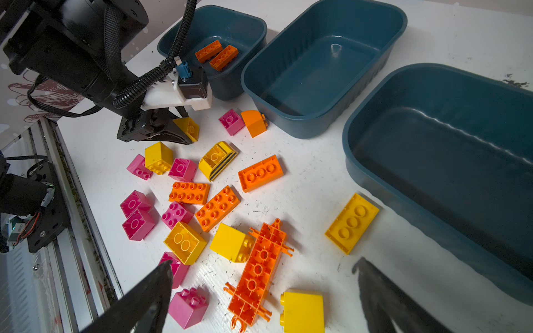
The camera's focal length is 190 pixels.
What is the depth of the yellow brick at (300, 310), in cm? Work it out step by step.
True span ≈ 3.9 cm
Opposite edges: (283, 310), (323, 310)
Span in pixels = 323 − 283 = 40 px
Depth = focal length × true span / span in pixels = 190 × 3.9 / 40 = 18.5 cm
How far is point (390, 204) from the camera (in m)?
0.209
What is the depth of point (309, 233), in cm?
24.0
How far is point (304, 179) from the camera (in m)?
0.271
